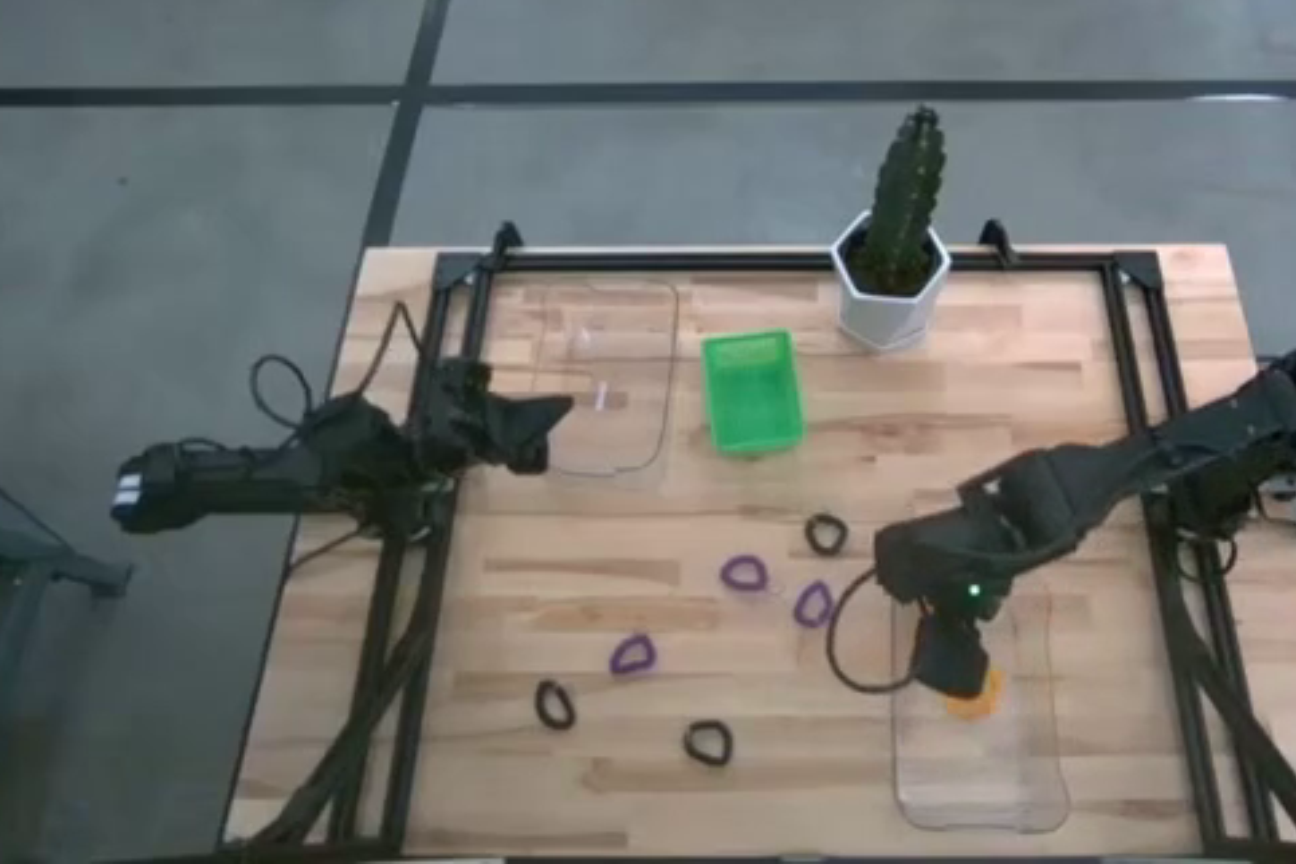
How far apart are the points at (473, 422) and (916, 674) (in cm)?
45.5
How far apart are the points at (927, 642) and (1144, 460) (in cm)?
23.7
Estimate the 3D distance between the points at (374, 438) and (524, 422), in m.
0.132
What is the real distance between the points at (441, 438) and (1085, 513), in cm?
53.6
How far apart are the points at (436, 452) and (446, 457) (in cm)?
1.1
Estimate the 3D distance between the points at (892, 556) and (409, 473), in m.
0.473
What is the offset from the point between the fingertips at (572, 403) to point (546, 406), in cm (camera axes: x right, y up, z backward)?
-2.4, -0.2, 1.0
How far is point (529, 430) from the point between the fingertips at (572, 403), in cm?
4.8
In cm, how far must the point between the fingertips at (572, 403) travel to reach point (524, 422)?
4.9
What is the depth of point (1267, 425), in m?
0.622
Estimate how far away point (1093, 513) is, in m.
0.625
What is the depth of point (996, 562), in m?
0.655
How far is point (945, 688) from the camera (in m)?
0.717
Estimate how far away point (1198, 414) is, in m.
0.637
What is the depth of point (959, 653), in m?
0.721
